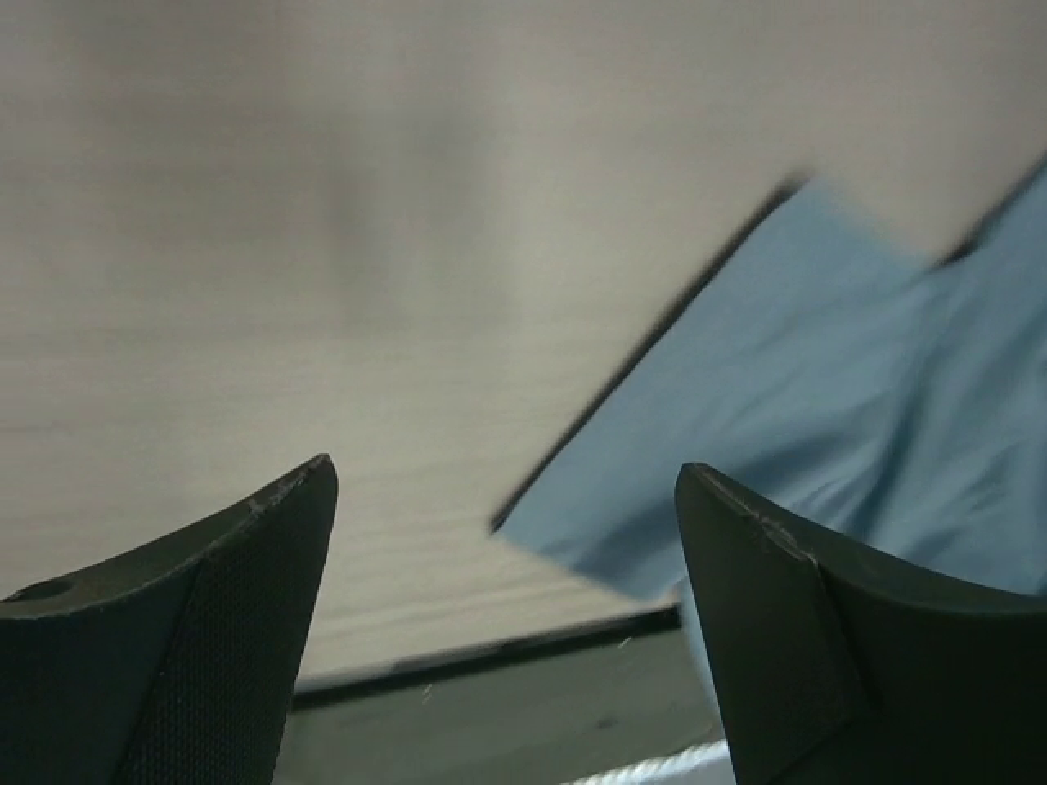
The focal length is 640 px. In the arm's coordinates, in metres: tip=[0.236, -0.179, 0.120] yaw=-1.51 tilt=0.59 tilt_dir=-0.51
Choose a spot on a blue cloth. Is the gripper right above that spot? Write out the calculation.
Blue cloth: pixel (859, 380)
Where the gripper would land: (410, 338)
Gap right in the picture ~ 0.240 m
Gap up in the picture ~ -0.048 m
Picture right, in the arm's axes = (cos(yaw), sin(yaw)) = (cos(-1.51), sin(-1.51)) = (0.061, -0.998)
Picture up, in the arm's axes = (-sin(yaw), cos(yaw)) = (0.998, 0.061)
Move = gap right * picture right + gap up * picture up = 0.240 * (0.061, -0.998) + (-0.048) * (0.998, 0.061) = (-0.033, -0.242) m
Target = tip + move = (0.236, -0.179) + (-0.033, -0.242) = (0.203, -0.421) m
Length of the move = sqrt((-0.033)**2 + (-0.242)**2) = 0.244 m
Lined up (within 0.02 m)? 0.244 >= 0.02, so no
